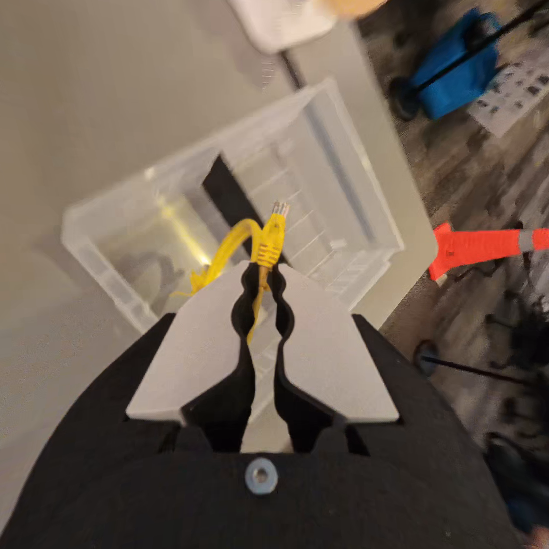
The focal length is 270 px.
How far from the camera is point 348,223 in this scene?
1.279ft

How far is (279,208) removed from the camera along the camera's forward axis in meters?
0.14

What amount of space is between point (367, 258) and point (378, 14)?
6.238 ft

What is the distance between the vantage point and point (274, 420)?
0.36 metres

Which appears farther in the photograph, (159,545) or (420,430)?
(420,430)

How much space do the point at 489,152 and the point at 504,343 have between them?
158.2cm

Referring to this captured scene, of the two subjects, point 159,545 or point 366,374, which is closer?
point 159,545

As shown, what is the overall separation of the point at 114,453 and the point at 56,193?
0.915ft

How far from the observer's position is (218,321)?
8.9 centimetres

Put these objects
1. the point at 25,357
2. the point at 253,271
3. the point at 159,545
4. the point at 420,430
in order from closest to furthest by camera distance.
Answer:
the point at 159,545, the point at 420,430, the point at 253,271, the point at 25,357

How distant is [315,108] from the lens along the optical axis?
1.029ft

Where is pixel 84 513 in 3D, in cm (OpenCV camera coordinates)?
(-3.1, 3.9, 4.1)

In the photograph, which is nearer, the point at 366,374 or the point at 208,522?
the point at 208,522

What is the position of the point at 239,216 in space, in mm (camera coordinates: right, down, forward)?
(-40, -63, 303)

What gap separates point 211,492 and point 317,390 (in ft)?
0.11

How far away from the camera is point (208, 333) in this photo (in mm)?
84

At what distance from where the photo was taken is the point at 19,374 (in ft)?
0.73

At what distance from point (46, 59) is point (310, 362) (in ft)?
1.16

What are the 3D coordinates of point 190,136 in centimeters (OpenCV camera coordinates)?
(-9.7, -15.7, 31.5)

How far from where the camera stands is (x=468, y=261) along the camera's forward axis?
164.9cm

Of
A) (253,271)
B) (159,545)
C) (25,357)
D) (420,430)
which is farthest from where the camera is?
(25,357)

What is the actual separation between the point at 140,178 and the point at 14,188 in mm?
129

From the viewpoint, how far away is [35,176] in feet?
0.78
